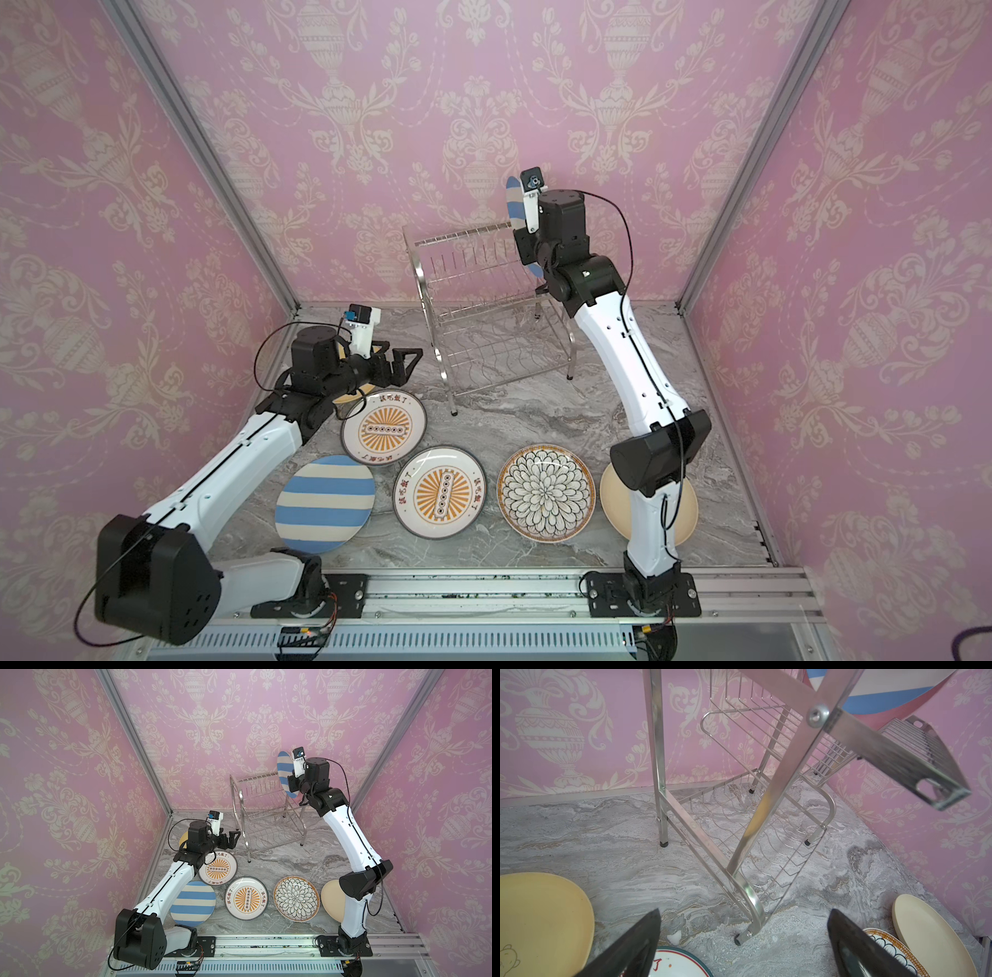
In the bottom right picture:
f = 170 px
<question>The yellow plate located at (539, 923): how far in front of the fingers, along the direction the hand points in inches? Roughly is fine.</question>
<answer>about 4 inches</answer>
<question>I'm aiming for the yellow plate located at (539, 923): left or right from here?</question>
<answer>left</answer>
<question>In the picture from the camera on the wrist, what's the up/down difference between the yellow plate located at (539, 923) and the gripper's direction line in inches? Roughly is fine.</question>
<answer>down 5 inches</answer>
